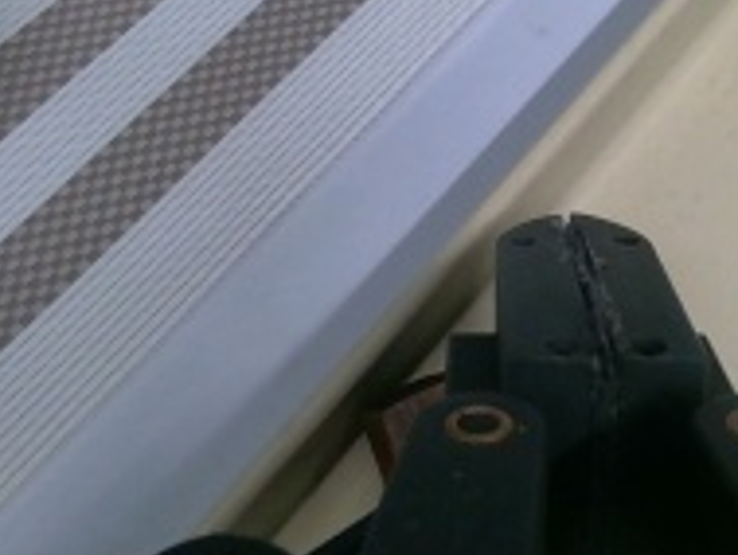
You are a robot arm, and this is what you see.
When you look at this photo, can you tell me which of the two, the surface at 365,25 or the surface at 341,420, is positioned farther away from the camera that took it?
The surface at 365,25.
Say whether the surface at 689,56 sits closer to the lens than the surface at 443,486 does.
No.
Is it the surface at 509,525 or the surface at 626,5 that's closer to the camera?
The surface at 509,525.
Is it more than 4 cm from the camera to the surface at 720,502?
Yes.
